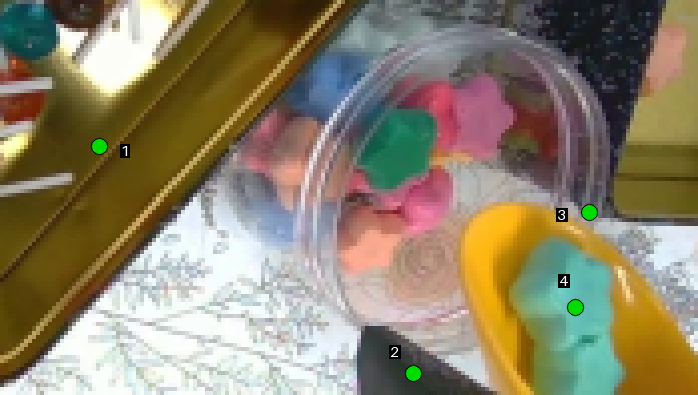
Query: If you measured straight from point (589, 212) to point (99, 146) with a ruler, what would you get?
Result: 13.5 cm
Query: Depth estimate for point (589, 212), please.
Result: 23.9 cm
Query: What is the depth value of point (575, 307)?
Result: 17.7 cm
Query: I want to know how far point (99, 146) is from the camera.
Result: 21.5 cm
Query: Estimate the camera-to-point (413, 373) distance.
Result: 12.0 cm
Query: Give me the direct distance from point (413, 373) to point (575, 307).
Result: 6.8 cm
